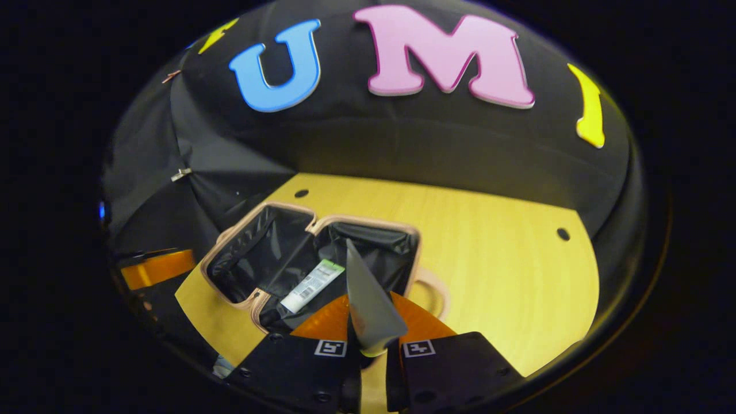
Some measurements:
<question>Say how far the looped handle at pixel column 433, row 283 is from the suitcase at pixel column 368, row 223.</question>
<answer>18.9 centimeters.</answer>
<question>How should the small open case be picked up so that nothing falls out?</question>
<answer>Close the lid first, then lift it by its handle.</answer>
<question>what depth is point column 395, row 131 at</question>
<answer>41.2 centimeters.</answer>
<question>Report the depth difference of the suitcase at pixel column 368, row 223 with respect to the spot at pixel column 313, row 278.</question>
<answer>5.6 centimeters.</answer>
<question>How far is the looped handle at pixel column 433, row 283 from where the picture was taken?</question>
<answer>27.9 centimeters.</answer>
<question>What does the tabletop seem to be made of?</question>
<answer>Light wood or wood-look laminate</answer>
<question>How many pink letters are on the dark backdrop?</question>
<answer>There is one large pink letter.</answer>
